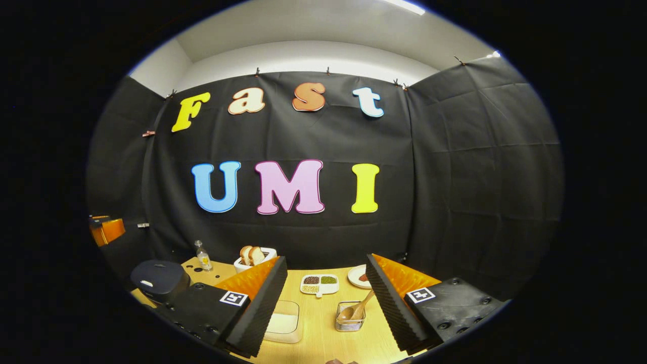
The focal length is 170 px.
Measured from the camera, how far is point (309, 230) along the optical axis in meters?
0.825

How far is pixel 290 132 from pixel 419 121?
2.847ft

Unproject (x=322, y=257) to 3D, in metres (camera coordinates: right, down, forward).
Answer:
(-0.002, 0.454, 0.840)

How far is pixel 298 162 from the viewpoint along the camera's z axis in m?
0.811

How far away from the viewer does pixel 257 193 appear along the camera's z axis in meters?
0.774

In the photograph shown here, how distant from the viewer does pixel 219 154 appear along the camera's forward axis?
728mm

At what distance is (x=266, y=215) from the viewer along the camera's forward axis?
783mm

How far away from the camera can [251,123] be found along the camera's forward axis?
76.0cm

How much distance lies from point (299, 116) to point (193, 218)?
2.956 ft

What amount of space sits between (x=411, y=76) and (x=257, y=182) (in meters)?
1.678

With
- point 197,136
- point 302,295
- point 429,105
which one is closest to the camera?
point 302,295

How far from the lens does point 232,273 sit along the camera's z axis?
0.599 metres

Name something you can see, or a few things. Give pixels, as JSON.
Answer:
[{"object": "wooden table", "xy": [323, 333]}, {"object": "wire chopstick holder", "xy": [350, 324]}]

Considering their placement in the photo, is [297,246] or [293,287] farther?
[297,246]

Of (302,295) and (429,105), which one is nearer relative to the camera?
(302,295)

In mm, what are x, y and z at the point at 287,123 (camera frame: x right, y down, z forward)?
(-191, -383, 793)

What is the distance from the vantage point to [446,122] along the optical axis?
69.2 centimetres

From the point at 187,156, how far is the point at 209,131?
0.725 ft
